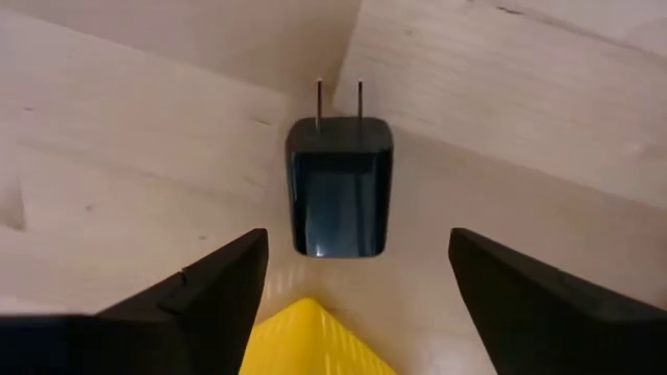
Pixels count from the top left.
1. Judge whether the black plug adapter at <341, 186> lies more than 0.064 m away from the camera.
yes
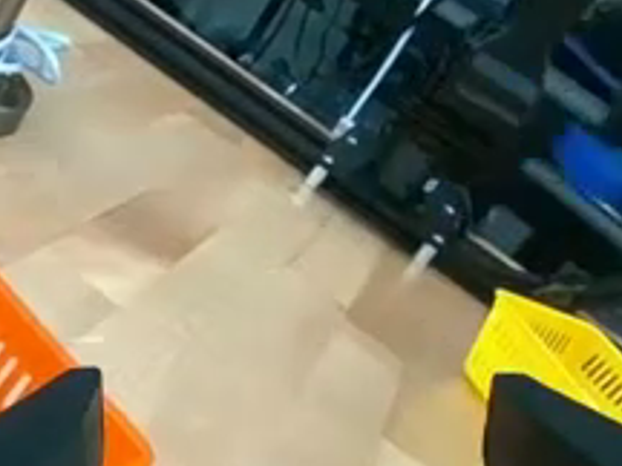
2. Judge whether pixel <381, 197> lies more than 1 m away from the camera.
no
